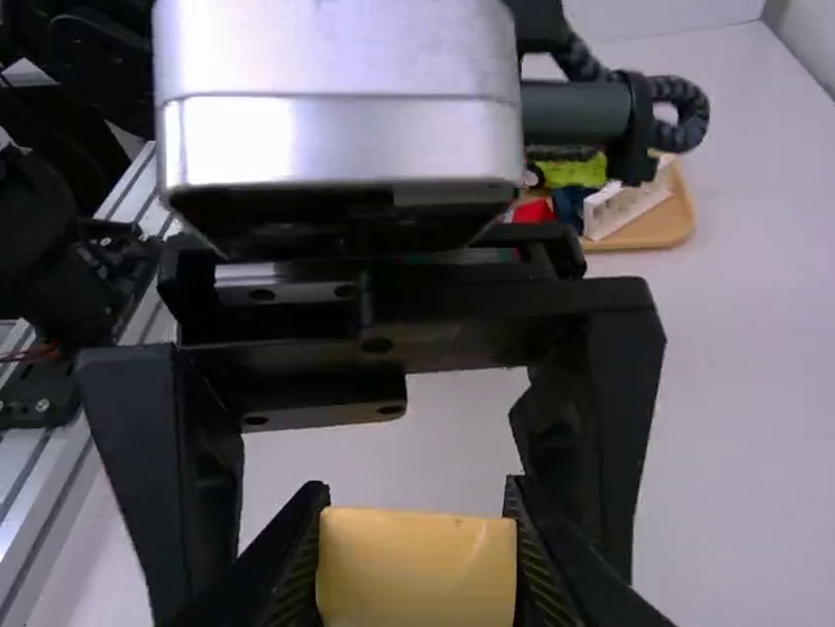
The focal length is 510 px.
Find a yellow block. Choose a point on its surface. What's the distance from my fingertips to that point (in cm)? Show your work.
Where the fingertips would meet: at (422, 507), depth ≈ 9.5 cm
Yellow block: at (395, 568), depth ≈ 8.0 cm
Forward = object depth - fingertip depth = 8.0 - 9.5 = -1.5 cm
Right of the fingertips ≈ -0.4 cm
Down from the fingertips ≈ 0.4 cm
Total distance = √(forward² + right² + down²) = √((-1.5)² + (-0.4)² + 0.4²) = 1.6 cm
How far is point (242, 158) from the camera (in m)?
0.063
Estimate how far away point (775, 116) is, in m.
0.528
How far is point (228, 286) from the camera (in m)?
0.108
